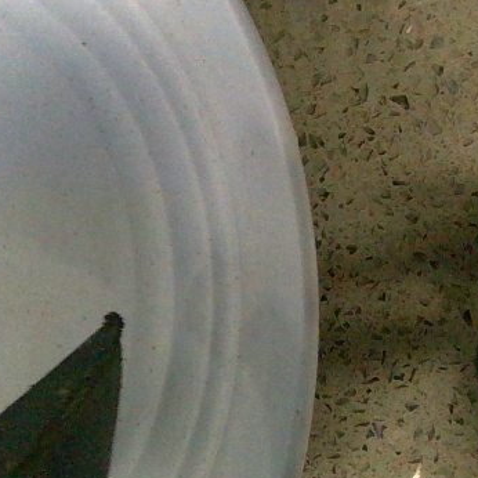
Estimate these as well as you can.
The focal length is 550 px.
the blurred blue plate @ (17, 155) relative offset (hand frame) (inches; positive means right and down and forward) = -2.3, -0.9, 1.3
